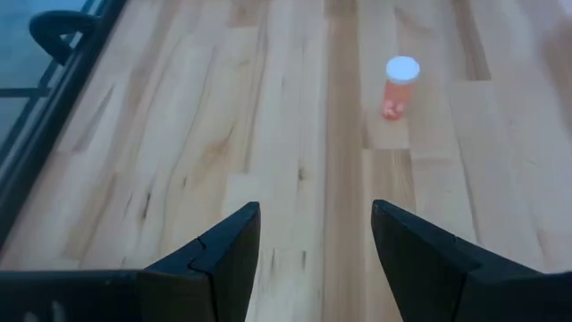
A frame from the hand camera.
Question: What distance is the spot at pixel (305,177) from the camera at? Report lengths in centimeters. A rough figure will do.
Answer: Approx. 28 cm.

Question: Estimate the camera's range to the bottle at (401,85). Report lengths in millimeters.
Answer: Approx. 242 mm.

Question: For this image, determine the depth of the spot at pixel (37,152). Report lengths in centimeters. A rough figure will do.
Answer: Approx. 33 cm.

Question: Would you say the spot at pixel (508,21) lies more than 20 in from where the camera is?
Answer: No.

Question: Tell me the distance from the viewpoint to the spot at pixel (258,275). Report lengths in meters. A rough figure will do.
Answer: Approx. 0.24 m.

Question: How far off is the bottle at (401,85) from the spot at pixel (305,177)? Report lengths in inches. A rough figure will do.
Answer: Approx. 5 in.

